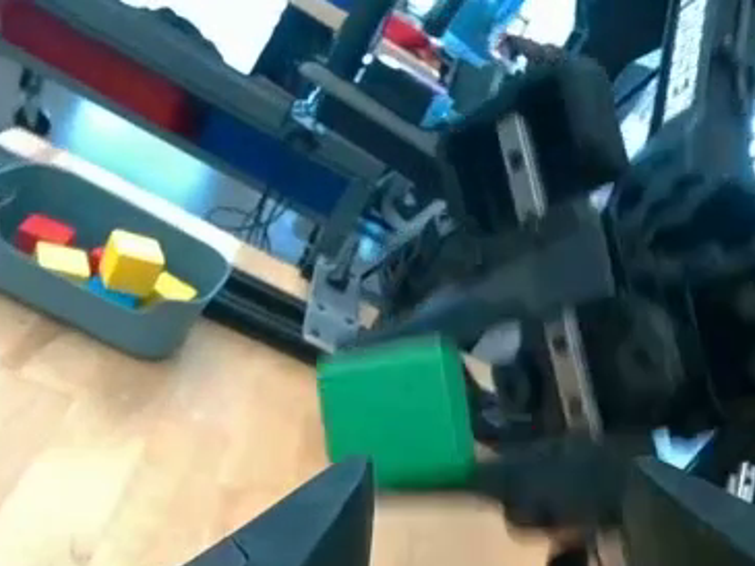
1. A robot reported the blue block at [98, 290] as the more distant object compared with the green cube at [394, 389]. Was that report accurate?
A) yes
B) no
A
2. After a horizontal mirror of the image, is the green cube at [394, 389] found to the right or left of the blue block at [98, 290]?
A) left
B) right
A
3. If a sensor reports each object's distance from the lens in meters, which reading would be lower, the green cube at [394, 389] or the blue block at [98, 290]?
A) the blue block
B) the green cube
B
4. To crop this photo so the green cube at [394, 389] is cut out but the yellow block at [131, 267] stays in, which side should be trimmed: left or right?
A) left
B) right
B
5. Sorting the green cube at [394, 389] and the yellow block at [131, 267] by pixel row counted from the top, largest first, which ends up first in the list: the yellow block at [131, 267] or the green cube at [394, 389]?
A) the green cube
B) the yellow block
A
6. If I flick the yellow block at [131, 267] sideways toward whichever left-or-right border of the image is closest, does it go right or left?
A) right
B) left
B
